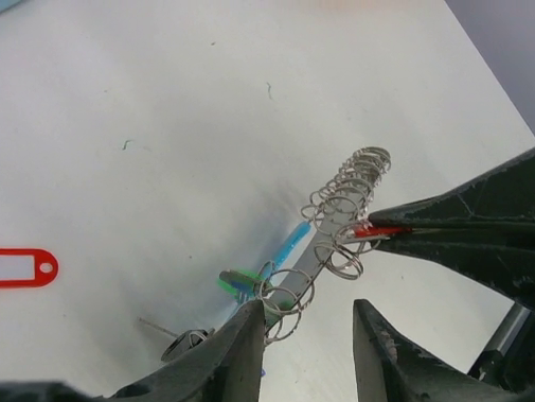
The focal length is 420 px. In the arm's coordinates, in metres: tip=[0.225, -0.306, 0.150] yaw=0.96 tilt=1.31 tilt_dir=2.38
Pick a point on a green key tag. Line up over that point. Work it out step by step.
Green key tag: at (241, 281)
Spot straight below the gripper: (306, 307)
Gap right in the picture ≈ 0.019 m, after correcting for the viewing angle (in raw pixels, the point is left of the landing spot)
Gap up in the picture ≈ 0.051 m
Picture right, in the arm's axes = (cos(yaw), sin(yaw)) = (cos(0.96), sin(0.96)) = (0.574, 0.819)
Picture up, in the arm's axes = (-sin(yaw), cos(yaw)) = (-0.819, 0.574)
Move = gap right × picture right + gap up × picture up = 0.019 × (0.574, 0.819) + 0.051 × (-0.819, 0.574) = (-0.031, 0.045) m
New position = tip + move = (0.225, -0.306) + (-0.031, 0.045) = (0.194, -0.261) m
Distance to move = √((-0.031)² + 0.045²) = 0.055 m
Already lined up (within 0.02 m)? 0.055 ≥ 0.02, so no
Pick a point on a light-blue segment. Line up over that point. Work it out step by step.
Light-blue segment: at (293, 242)
Spot straight below the gripper: (306, 307)
Gap right in the picture ≈ 0.058 m, after correcting for the viewing angle (in raw pixels, the point is left of the landing spot)
Gap up in the picture ≈ 0.087 m
Picture right, in the arm's axes = (cos(yaw), sin(yaw)) = (cos(0.96), sin(0.96)) = (0.574, 0.819)
Picture up, in the arm's axes = (-sin(yaw), cos(yaw)) = (-0.819, 0.574)
Move = gap right × picture right + gap up × picture up = 0.058 × (0.574, 0.819) + 0.087 × (-0.819, 0.574) = (-0.038, 0.097) m
New position = tip + move = (0.225, -0.306) + (-0.038, 0.097) = (0.187, -0.209) m
Distance to move = √((-0.038)² + 0.097²) = 0.104 m
Already lined up (within 0.02 m)? 0.104 ≥ 0.02, so no
